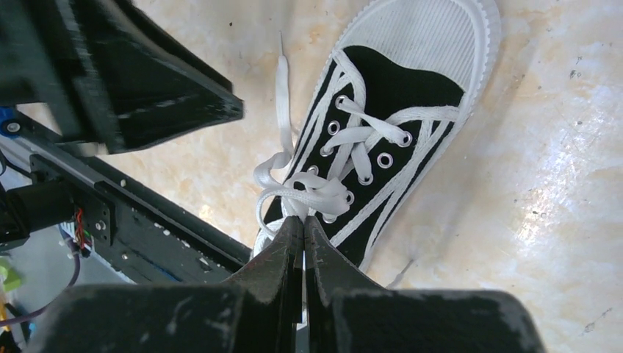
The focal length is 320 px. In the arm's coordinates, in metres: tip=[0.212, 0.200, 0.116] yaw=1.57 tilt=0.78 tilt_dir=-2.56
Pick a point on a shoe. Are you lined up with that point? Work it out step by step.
Shoe: pixel (409, 65)
Where the gripper would land if lowered vertically: (328, 205)
Error right in the image ≈ 0.031 m
Error up in the image ≈ 0.074 m
Image right, in the arm's axes = (cos(yaw), sin(yaw)) = (cos(1.57), sin(1.57)) = (0.001, 1.000)
Image up, in the arm's axes = (-sin(yaw), cos(yaw)) = (-1.000, 0.001)
Move = error right · image right + error up · image up = 0.031 · (0.001, 1.000) + 0.074 · (-1.000, 0.001) = (-0.074, 0.031) m
New position = tip + move = (0.212, 0.200) + (-0.074, 0.031) = (0.138, 0.231) m
Distance to move = √((-0.074)² + 0.031²) = 0.080 m
Lined up (within 0.02 m)? 0.080 ≥ 0.02, so no
